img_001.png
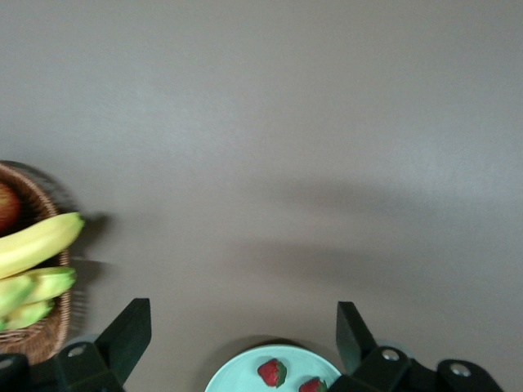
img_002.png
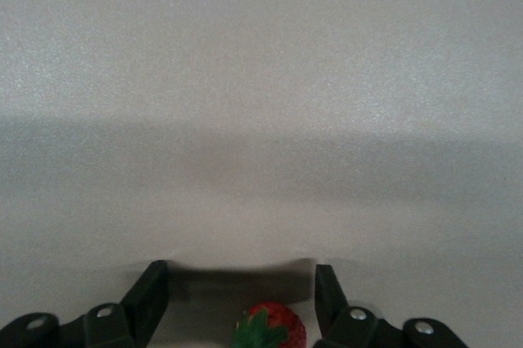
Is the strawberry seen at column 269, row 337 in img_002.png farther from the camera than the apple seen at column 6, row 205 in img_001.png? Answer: No
